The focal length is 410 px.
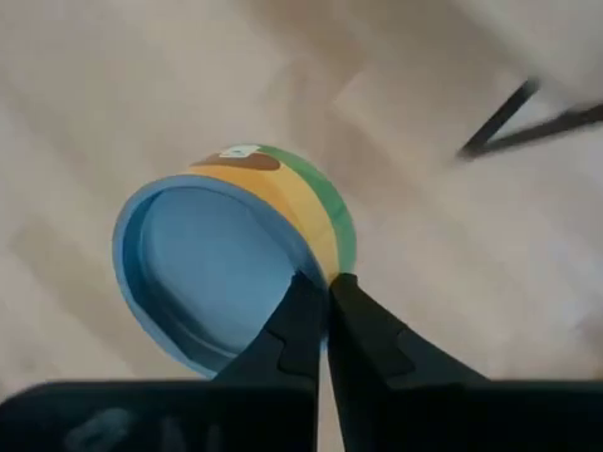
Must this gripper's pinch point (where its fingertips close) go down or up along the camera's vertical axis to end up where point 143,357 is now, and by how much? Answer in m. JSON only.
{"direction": "down", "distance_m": 0.095}

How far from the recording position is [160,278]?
0.126 metres

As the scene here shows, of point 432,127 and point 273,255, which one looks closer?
point 273,255

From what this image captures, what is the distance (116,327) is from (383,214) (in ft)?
0.806

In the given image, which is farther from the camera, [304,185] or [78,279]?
[78,279]

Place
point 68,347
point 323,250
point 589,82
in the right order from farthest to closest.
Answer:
point 68,347
point 589,82
point 323,250

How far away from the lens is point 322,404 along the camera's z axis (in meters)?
0.341

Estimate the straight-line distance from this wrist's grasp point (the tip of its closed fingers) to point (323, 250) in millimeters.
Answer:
15

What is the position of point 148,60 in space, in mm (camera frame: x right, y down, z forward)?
(-127, -137, 331)

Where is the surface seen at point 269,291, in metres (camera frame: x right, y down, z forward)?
(-0.009, 0.019, 0.115)

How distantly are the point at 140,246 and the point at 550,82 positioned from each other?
0.334 meters

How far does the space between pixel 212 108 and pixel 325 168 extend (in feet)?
0.345

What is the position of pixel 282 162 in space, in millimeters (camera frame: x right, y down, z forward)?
(-6, -18, 114)

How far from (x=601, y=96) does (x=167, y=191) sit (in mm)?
351

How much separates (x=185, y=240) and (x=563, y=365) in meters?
0.340

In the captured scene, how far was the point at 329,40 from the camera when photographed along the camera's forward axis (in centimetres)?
32.4

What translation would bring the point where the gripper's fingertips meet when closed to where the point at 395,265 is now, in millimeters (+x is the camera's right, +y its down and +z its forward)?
(69, 14, 223)

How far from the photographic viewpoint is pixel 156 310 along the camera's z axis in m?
0.126

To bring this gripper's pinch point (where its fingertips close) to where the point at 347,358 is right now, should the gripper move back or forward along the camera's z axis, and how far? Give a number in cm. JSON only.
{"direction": "back", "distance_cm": 2.6}

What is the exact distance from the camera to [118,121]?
33.4 cm

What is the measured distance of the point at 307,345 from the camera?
2.61 inches

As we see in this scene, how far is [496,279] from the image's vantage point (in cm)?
33.0

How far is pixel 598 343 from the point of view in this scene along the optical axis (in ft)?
1.082

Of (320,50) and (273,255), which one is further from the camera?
(320,50)

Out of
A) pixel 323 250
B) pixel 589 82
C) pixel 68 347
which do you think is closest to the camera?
pixel 323 250

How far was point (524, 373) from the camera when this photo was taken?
0.333m

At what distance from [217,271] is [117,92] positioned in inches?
11.01
